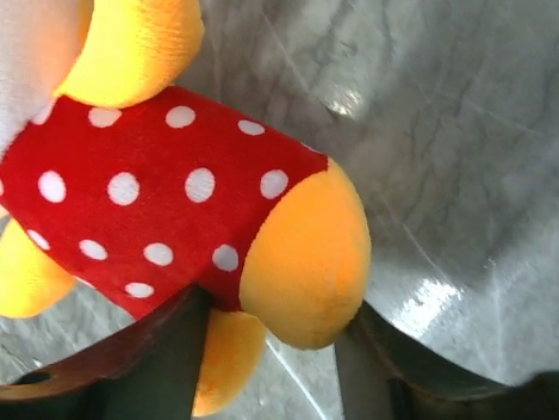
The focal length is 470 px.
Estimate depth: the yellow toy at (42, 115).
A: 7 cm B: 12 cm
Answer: B
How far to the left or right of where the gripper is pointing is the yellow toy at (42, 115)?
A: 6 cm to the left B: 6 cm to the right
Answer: A
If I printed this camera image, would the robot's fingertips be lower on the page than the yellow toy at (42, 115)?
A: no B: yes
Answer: B
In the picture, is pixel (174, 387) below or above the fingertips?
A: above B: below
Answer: B
